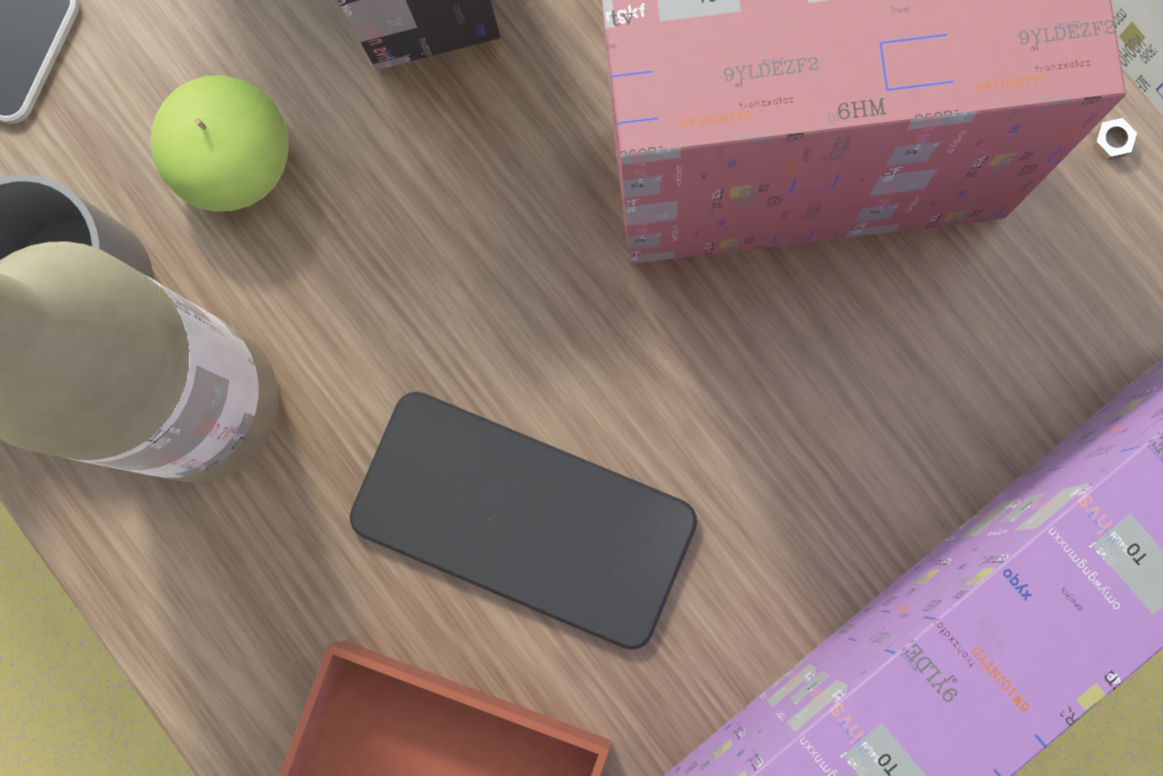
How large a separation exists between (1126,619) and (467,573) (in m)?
0.308

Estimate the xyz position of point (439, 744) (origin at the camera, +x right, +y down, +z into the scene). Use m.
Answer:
(-0.064, 0.161, 0.752)

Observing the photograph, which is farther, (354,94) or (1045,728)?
(354,94)

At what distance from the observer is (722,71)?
57.9 centimetres

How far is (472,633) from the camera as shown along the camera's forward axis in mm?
760

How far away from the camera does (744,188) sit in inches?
25.50

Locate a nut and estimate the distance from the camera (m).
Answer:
[1122, 131], 0.768 m

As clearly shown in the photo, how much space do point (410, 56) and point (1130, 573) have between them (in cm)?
41.2

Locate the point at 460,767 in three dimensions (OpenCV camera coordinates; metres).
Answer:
(-0.055, 0.171, 0.750)

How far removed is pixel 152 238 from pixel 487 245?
0.522ft

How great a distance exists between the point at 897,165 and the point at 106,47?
0.391 m

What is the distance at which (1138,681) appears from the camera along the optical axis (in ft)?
5.121

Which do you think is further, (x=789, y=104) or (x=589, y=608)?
(x=589, y=608)

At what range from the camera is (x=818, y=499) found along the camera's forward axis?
0.760 m

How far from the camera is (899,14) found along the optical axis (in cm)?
57.9

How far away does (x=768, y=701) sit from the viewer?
703 millimetres

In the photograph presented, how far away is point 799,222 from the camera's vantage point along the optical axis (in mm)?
724

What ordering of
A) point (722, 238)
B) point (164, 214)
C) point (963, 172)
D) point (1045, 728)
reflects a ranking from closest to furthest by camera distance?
1. point (1045, 728)
2. point (963, 172)
3. point (722, 238)
4. point (164, 214)
